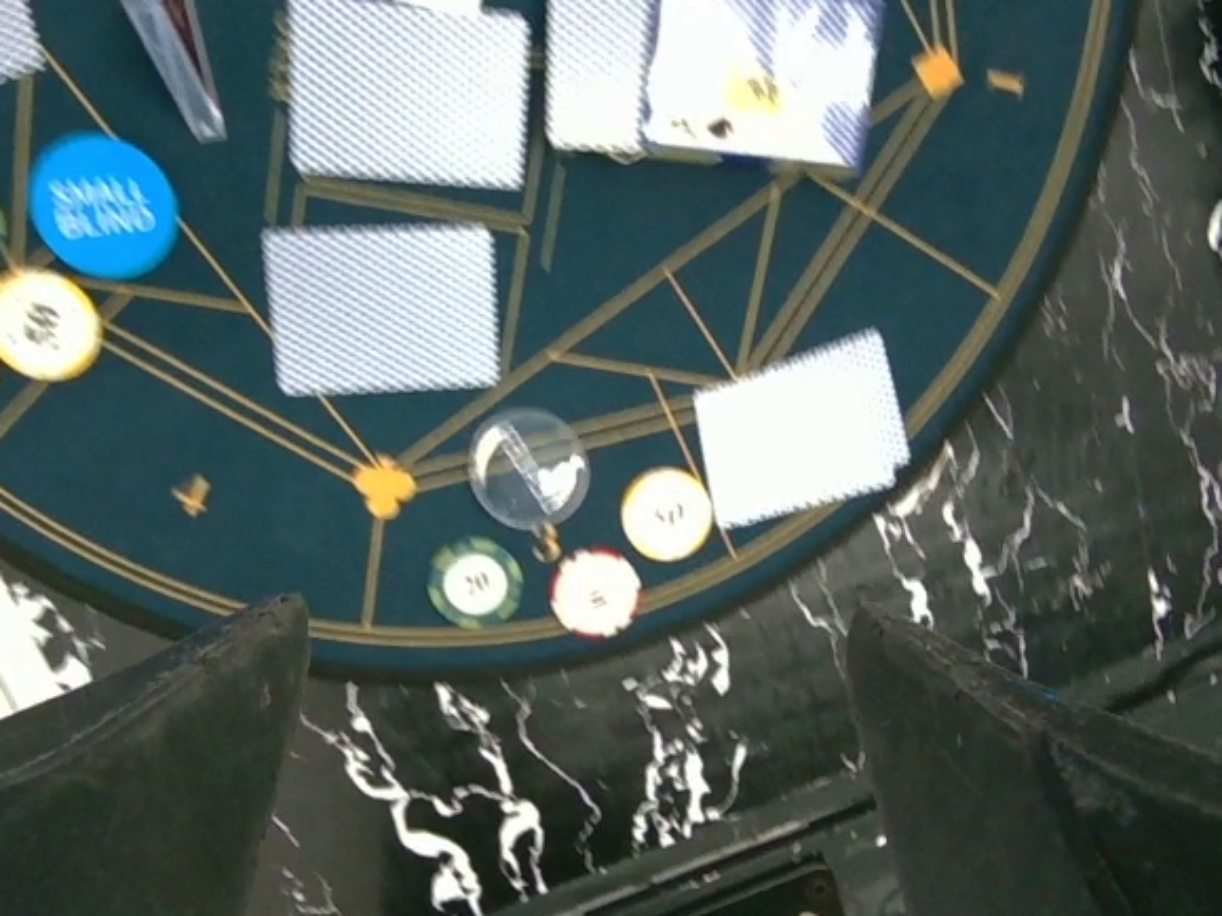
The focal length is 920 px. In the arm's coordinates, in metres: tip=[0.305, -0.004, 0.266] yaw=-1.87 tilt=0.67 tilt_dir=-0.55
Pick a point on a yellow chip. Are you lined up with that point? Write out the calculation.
Yellow chip: pixel (41, 319)
Going straight down, the gripper lands at: (466, 418)
Gap right in the image ≈ -0.159 m
Gap up in the image ≈ 0.042 m
Image right, in the arm's axes = (cos(yaw), sin(yaw)) = (cos(-1.87), sin(-1.87)) = (-0.295, -0.956)
Image up, in the arm's axes = (-sin(yaw), cos(yaw)) = (0.956, -0.295)
Move = gap right × image right + gap up × image up = -0.159 × (-0.295, -0.956) + 0.042 × (0.956, -0.295) = (0.087, 0.140) m
Goal = tip + move = (0.305, -0.004) + (0.087, 0.140) = (0.392, 0.136) m
Length of the move = √(0.087² + 0.140²) = 0.165 m
Lined up (within 0.02 m)? 0.165 ≥ 0.02, so no
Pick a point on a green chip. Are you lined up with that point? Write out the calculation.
Green chip: pixel (475, 573)
Going straight down, the gripper lands at: (466, 418)
Gap right in the image ≈ 0.002 m
Gap up in the image ≈ -0.068 m
Image right, in the arm's axes = (cos(yaw), sin(yaw)) = (cos(-1.87), sin(-1.87)) = (-0.295, -0.956)
Image up, in the arm's axes = (-sin(yaw), cos(yaw)) = (0.956, -0.295)
Move = gap right × image right + gap up × image up = 0.002 × (-0.295, -0.956) + (-0.068) × (0.956, -0.295) = (-0.066, 0.018) m
Goal = tip + move = (0.305, -0.004) + (-0.066, 0.018) = (0.239, 0.014) m
Length of the move = √((-0.066)² + 0.018²) = 0.068 m
Lined up (within 0.02 m)? 0.068 ≥ 0.02, so no
